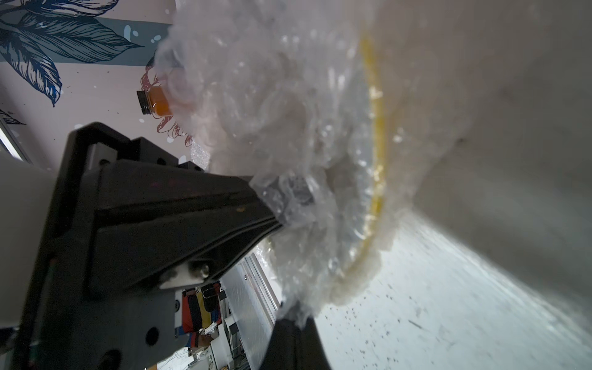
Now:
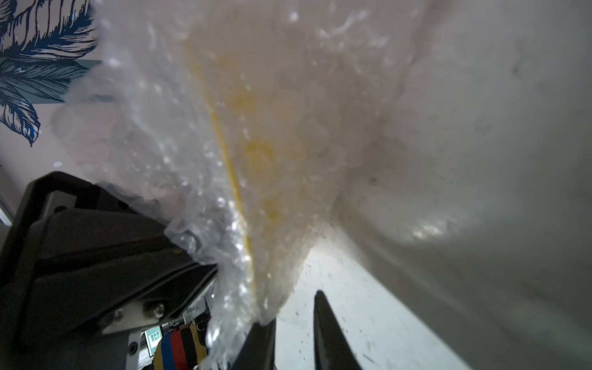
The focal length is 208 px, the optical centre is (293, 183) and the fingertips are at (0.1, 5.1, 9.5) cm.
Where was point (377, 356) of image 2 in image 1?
[427, 322]
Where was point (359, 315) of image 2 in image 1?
[411, 283]
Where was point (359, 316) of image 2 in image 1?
[411, 284]
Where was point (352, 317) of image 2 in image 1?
[402, 285]
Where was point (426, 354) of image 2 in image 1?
[495, 320]
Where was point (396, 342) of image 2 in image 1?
[456, 309]
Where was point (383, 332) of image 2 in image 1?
[441, 299]
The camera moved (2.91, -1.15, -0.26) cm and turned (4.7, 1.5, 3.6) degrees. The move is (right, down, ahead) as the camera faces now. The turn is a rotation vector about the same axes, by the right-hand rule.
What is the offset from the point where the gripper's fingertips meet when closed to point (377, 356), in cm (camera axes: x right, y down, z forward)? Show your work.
In image 1: (427, 322)
Lens distortion: small
Without the rotation = (427, 322) rotated by (-4.7, -1.5, -3.6) degrees = (436, 336)
Disparity in x = 436 - 377 = 59 px
Pixels from centre = 436 - 293 = 143 px
Depth = (focal length * move right - pixels from centre * move ahead) / disparity = (208 * 2.91 - 143 * (-0.26)) / 59 = (605.28 - (-37.18)) / 59 = 642.46 / 59 = 10.9 cm
Right of the camera ≈ 4.4 cm
Down from the camera ≈ 8.5 cm
Offset = (right, down, depth) - fingertips = (4.4, 8.5, 10.9) - (0.1, 5.1, 9.5) = (4.3, 3.4, 1.4) cm
Between the fingers? no
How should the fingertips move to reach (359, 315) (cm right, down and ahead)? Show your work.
In image 1: (411, 283)
Lens distortion: small
Without the rotation = (411, 283) rotated by (-4.7, -1.5, -3.6) degrees = (415, 295)
Disparity in x = 415 - 359 = 56 px
Pixels from centre = 415 - 293 = 122 px
Depth = (focal length * move right - pixels from centre * move ahead) / disparity = (208 * 2.91 - 122 * (-0.26)) / 56 = (605.28 - (-31.72)) / 56 = 637 / 56 = 11.4 cm
Right of the camera ≈ 3.6 cm
Down from the camera ≈ 6.8 cm
Offset = (right, down, depth) - fingertips = (3.6, 6.8, 11.4) - (0.1, 5.1, 9.5) = (3.5, 1.7, 1.9) cm
Between the fingers? no
